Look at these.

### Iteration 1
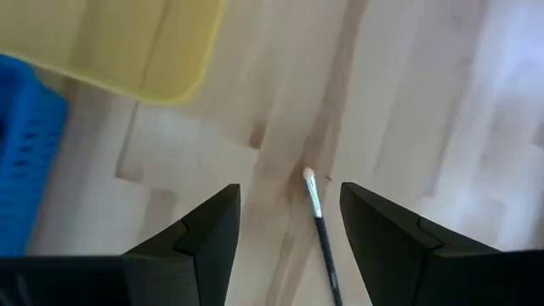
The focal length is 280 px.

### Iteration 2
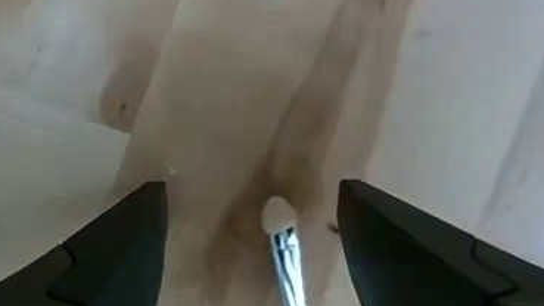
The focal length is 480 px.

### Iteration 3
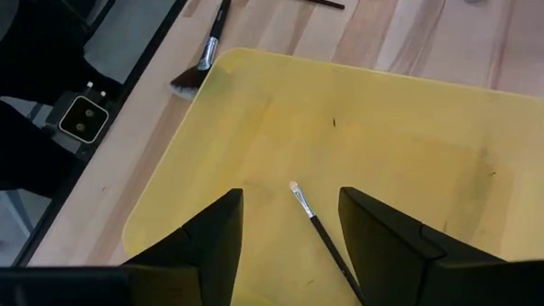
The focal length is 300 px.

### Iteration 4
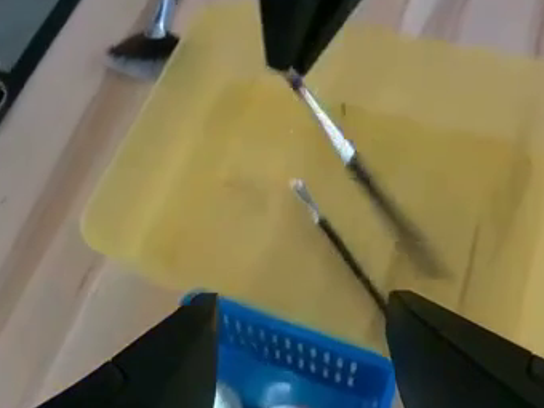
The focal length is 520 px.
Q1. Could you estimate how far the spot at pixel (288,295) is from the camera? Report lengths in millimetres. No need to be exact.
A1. 319

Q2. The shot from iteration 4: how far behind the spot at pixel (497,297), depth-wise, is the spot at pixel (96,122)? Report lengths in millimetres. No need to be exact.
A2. 95

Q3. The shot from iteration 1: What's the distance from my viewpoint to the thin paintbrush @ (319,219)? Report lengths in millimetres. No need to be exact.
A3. 204

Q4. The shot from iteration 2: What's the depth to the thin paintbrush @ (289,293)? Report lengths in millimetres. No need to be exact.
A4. 118

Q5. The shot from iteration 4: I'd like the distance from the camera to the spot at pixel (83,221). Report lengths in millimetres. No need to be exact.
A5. 281

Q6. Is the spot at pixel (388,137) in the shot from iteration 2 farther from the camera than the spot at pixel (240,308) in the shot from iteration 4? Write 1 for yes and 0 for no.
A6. 0

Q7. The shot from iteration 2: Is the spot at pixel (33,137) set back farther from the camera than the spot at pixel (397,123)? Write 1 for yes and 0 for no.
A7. 0

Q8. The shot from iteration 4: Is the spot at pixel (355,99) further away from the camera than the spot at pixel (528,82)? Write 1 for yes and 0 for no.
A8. 1

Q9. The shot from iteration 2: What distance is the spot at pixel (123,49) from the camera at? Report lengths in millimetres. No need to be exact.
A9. 104

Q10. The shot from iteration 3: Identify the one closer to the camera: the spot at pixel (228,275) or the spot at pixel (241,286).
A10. spot at pixel (228,275)

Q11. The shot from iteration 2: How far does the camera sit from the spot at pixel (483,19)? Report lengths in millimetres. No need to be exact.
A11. 124

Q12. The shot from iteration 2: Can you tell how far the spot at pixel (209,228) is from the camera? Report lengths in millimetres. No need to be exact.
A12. 115

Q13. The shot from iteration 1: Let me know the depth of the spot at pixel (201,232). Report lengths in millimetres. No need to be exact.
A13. 67

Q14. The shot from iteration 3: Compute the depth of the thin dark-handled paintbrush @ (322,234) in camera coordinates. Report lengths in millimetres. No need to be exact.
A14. 238

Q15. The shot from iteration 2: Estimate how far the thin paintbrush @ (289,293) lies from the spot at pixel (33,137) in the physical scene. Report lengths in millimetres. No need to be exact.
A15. 70

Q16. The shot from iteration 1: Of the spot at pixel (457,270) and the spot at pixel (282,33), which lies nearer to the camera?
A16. spot at pixel (457,270)

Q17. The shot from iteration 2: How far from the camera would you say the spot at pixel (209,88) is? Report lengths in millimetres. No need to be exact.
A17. 110

